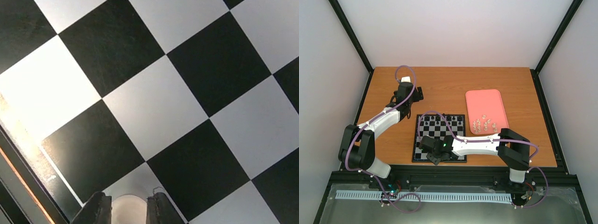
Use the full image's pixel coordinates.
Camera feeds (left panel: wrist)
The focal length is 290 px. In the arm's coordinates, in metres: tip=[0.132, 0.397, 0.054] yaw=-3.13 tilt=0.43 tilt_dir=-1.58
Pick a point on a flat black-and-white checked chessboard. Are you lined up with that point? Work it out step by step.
Flat black-and-white checked chessboard: at (202, 63)
Going straight down, the gripper lands at: (131, 187)
Gap right in the picture ≈ 0.029 m
Gap up in the picture ≈ 0.052 m
Picture right, in the arm's axes = (cos(yaw), sin(yaw)) = (cos(-3.13), sin(-3.13)) = (-1.000, -0.012)
Picture up, in the arm's axes = (-sin(yaw), cos(yaw)) = (0.012, -1.000)
Move = gap right * picture right + gap up * picture up = 0.029 * (-1.000, -0.012) + 0.052 * (0.012, -1.000) = (-0.028, -0.052) m
Goal = tip + move = (0.132, 0.397) + (-0.028, -0.052) = (0.104, 0.345) m
Distance to move = sqrt((-0.028)^2 + (-0.052)^2) = 0.059 m
Lined up (within 0.02 m)? 0.059 >= 0.02, so no
